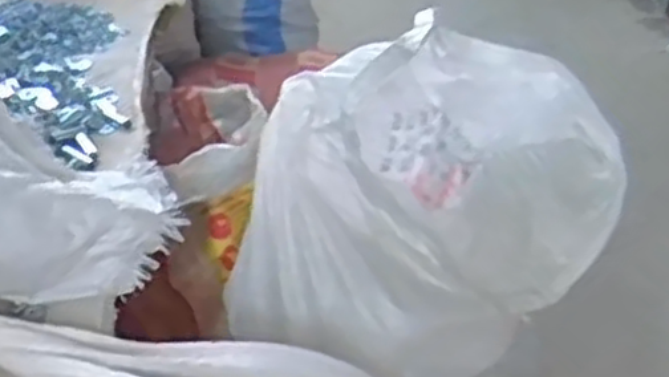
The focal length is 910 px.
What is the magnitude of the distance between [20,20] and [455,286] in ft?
1.99

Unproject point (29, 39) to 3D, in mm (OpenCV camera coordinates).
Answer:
(-349, -172, 1057)

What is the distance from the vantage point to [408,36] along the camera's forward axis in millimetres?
845

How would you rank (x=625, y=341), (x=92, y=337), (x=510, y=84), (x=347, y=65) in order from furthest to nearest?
1. (x=625, y=341)
2. (x=510, y=84)
3. (x=347, y=65)
4. (x=92, y=337)

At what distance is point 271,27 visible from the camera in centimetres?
166.1

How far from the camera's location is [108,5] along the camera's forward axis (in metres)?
1.15

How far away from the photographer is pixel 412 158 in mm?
1012

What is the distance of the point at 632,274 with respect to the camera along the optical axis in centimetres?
140.8

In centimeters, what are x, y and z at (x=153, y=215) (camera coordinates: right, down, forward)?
(-14.2, 2.1, 72.1)

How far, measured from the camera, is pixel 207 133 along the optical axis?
1211mm

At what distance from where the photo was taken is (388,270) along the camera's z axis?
877mm

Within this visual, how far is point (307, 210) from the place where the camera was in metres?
0.87

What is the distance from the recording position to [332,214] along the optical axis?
2.913 ft

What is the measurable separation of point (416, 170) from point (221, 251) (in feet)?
0.83

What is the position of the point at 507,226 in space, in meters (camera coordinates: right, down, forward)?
(0.171, 0.037, 0.891)

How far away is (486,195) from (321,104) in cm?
19.2

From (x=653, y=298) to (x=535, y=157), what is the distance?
0.61 meters

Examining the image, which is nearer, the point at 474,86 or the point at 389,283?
the point at 389,283

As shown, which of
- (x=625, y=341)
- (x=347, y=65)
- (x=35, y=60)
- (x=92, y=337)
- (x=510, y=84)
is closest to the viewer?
(x=92, y=337)

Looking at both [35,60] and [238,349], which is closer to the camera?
[238,349]

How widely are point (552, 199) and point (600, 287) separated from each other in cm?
53.1

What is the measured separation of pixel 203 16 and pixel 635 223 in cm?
83.9

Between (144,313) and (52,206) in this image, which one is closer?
(52,206)
